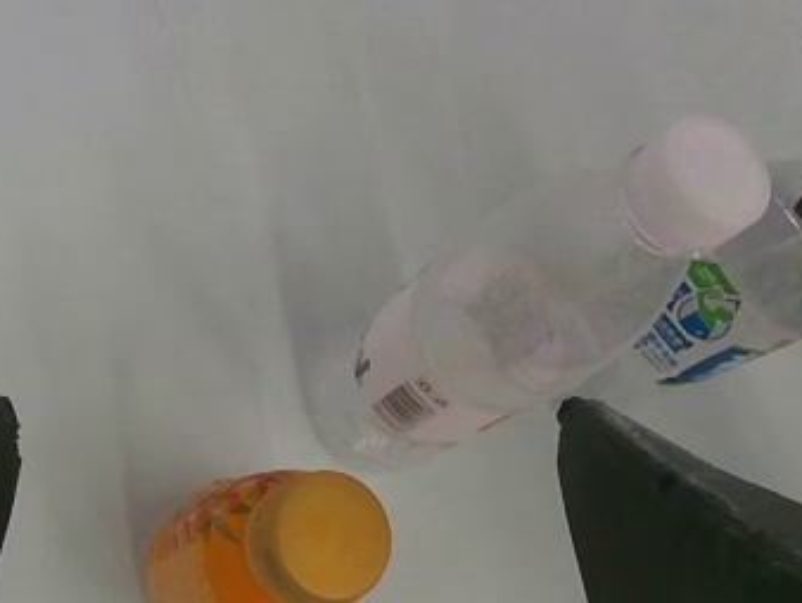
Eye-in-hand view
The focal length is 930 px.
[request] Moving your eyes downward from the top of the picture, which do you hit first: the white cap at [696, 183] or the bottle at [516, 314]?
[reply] the white cap
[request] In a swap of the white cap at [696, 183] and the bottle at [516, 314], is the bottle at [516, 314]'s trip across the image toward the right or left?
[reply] right
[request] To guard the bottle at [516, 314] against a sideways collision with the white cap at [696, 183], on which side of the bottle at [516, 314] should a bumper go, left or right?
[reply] right
